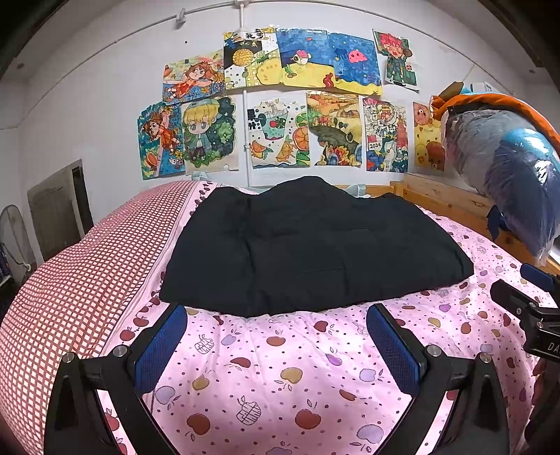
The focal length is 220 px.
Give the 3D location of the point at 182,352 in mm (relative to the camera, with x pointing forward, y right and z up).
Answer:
(179, -93, -109)

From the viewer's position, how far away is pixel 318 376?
0.517 feet

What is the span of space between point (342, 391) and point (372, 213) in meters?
0.284

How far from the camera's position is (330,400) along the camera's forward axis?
13.1 centimetres

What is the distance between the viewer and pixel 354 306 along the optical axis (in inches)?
10.41

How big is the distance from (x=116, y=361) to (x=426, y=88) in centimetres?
144.8

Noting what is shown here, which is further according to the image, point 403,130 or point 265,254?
point 403,130

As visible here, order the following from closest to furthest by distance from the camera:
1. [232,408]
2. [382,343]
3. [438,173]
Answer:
[382,343]
[232,408]
[438,173]

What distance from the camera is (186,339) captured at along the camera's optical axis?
0.197 meters

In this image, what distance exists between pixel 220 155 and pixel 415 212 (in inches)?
31.59

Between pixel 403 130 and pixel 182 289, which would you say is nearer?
pixel 182 289

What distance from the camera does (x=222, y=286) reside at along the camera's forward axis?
9.86 inches

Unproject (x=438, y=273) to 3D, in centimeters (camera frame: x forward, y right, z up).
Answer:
(27.2, 25.7, -5.0)

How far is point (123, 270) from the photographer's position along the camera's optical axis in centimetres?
25.6

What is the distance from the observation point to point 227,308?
0.807 ft

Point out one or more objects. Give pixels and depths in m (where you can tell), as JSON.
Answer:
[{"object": "black padded garment", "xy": [308, 245], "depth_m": 0.277}, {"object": "pink apple-print bedcover", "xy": [280, 367], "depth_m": 0.172}, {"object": "red-checked quilt", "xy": [77, 287]}, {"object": "wooden bed rail", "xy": [451, 203], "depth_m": 0.611}]

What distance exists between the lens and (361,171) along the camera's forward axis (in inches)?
37.29

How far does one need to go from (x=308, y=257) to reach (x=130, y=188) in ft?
3.501
